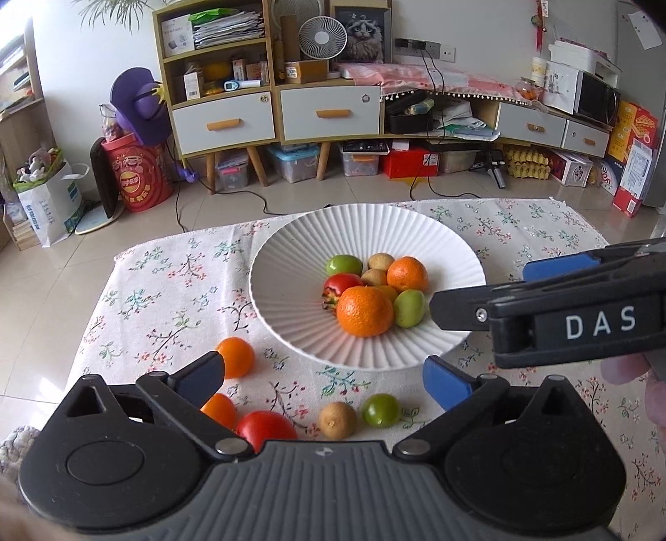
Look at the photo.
- Answer this for the image: the spot at pixel (185, 67) closer to the camera than the spot at pixel (433, 35)? Format: JSON
- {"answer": true}
- Find which of the spot at pixel (361, 252) and the spot at pixel (364, 196) lies farther from the camera. Format: JSON
- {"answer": "spot at pixel (364, 196)"}
- How do the spot at pixel (249, 85) and the spot at pixel (347, 143) compare, which is closer to the camera? Format: JSON
- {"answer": "spot at pixel (249, 85)"}
- Estimate how far from the lens the spot at pixel (538, 177) is. (Unit: inches) No need to be exact. Format: JSON
- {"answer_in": 51}
- Please estimate how far the spot at pixel (347, 143) lies from the spot at pixel (538, 177). (Unit: inches) No need to be exact. Format: JSON
- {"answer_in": 42}
- Now find how far the spot at pixel (185, 67) is from the spot at pixel (433, 35). (Unit: inches) No need to be exact. Format: JSON
- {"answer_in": 42}
